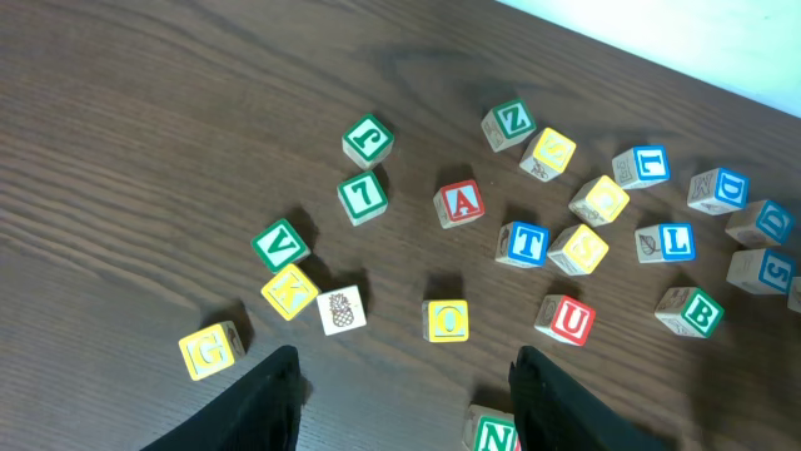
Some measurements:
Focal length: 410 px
<question>If a reach ended at the yellow cube at 598,202 instead of the yellow-faced cube at 290,292, which way must the arm go to fix it, right or left?
A. left
B. right</question>
<answer>A</answer>
<question>Suppose the yellow cube at 598,202 gets nudged to the left in the picture; would it end up more centred?
A. yes
B. no</question>
<answer>A</answer>
<question>With a gradient filter shading the lower part of the frame, which of the pineapple-picture cube at 341,306 or the yellow cube at 598,202 receives heavier shading?
A. the yellow cube
B. the pineapple-picture cube</question>
<answer>B</answer>
